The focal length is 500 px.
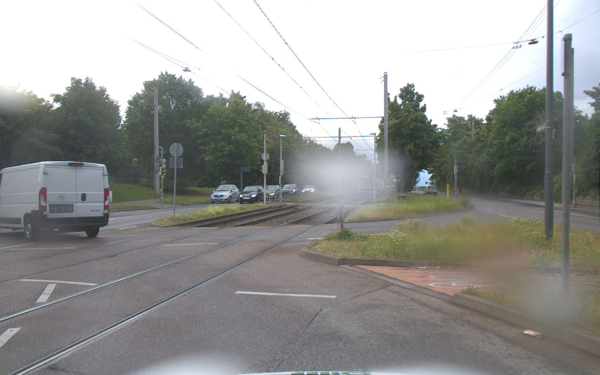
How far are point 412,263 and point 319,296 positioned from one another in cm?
277

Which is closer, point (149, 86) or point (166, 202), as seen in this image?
point (166, 202)

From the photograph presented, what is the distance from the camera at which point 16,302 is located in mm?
6900

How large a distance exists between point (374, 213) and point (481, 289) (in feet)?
57.7

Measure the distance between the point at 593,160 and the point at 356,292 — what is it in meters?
34.4

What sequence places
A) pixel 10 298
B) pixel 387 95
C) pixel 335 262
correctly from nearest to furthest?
pixel 10 298, pixel 335 262, pixel 387 95

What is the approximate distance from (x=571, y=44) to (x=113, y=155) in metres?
40.3

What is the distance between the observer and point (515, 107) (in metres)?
53.2

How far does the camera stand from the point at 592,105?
36798 mm

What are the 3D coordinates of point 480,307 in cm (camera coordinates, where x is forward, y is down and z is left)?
(611, 141, -212)

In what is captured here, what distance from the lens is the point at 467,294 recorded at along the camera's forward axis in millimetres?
6365

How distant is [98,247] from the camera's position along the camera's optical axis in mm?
13220

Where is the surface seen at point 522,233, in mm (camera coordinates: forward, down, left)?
(12844, 1191, -5532)

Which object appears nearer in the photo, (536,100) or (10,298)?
(10,298)

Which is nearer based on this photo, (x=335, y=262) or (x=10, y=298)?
(x=10, y=298)

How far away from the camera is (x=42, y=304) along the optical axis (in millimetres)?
6740

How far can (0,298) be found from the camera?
7.10 m

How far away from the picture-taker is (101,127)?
41.5m

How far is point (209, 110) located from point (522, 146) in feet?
107

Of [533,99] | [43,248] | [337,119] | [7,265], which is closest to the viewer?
[7,265]

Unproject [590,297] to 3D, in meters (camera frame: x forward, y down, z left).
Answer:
(5.72, 1.21, -3.23)

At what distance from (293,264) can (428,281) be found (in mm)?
2966

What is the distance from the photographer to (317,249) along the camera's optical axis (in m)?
11.0
